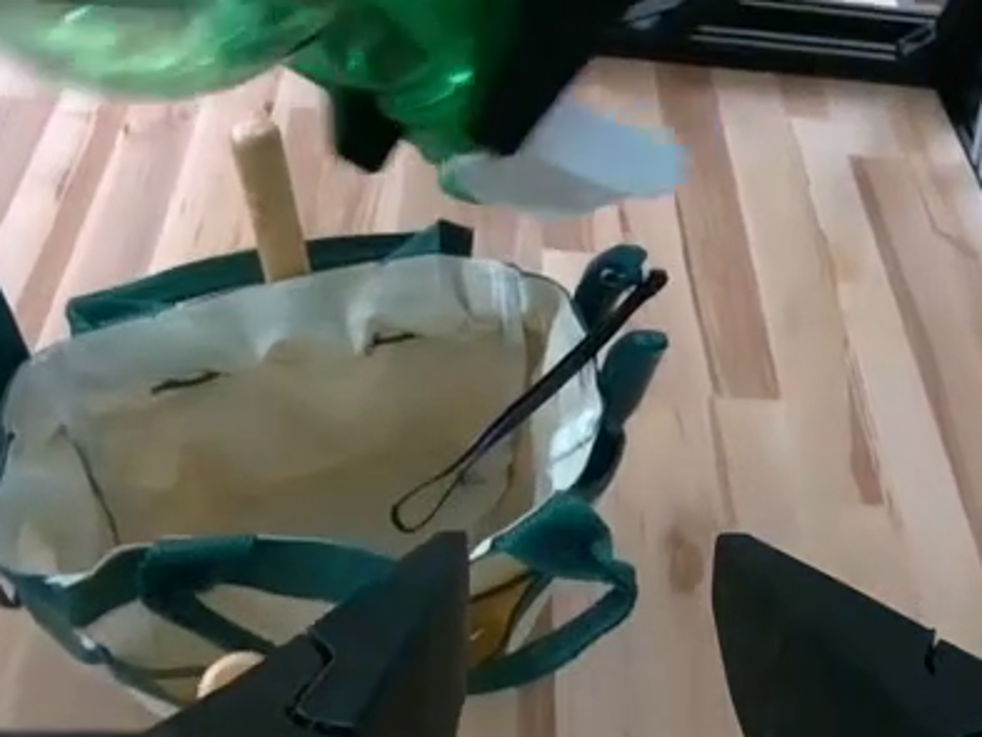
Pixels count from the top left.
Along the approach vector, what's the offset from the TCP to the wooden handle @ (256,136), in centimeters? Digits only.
17.1
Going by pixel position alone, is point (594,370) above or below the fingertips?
Above.
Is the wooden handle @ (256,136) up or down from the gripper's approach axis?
up
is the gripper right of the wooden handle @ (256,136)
Yes.
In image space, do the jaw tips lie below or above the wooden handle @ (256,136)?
Below.
